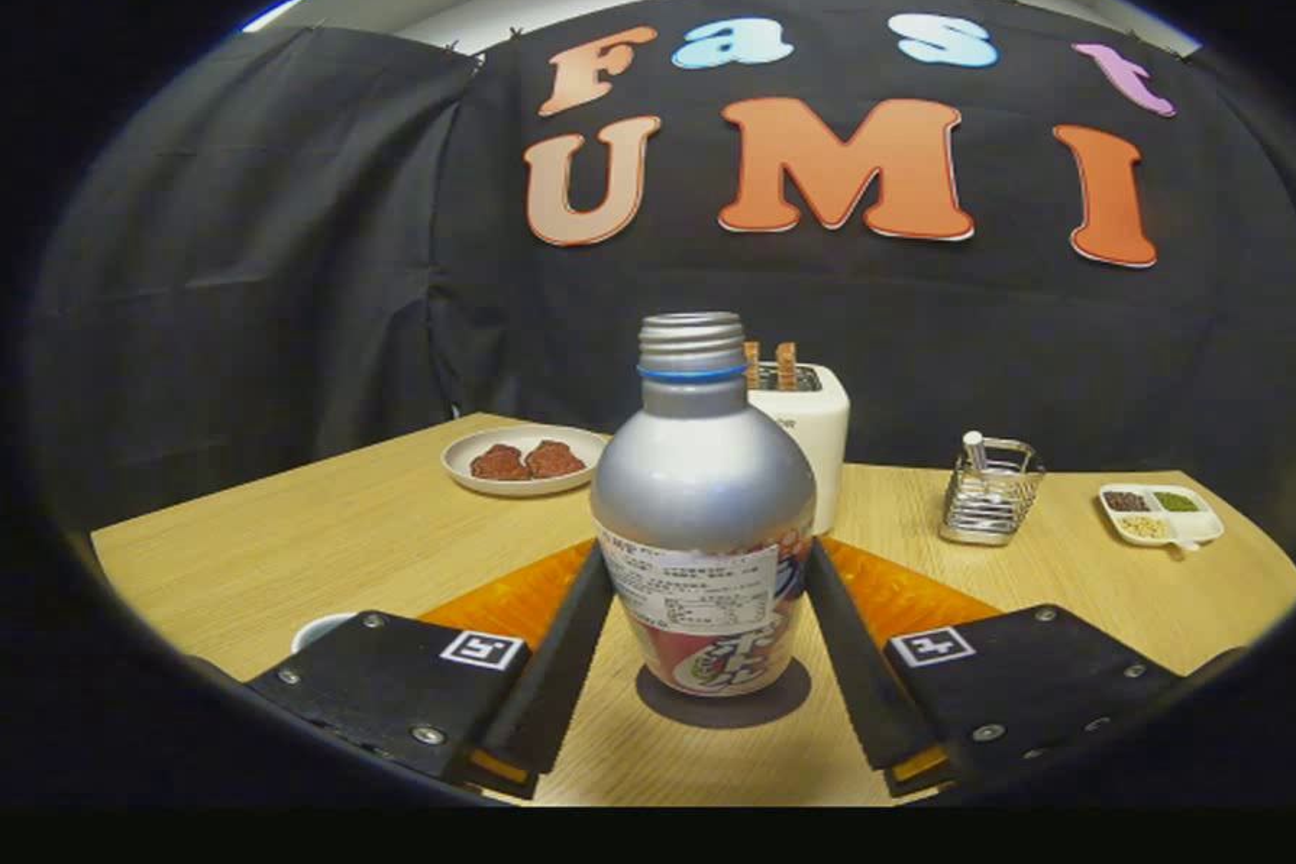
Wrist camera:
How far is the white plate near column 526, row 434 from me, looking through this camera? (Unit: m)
0.577 m
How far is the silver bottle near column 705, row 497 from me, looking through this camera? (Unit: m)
0.107 m
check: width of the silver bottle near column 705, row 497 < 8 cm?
yes
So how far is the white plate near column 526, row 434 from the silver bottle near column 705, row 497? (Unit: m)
0.522 m
